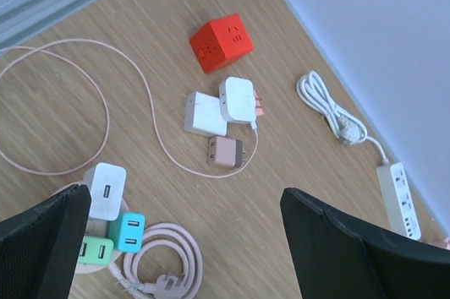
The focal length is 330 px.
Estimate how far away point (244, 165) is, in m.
0.52
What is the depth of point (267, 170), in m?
0.54
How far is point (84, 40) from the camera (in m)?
0.43
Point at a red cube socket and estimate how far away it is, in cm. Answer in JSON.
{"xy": [218, 42], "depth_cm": 45.8}
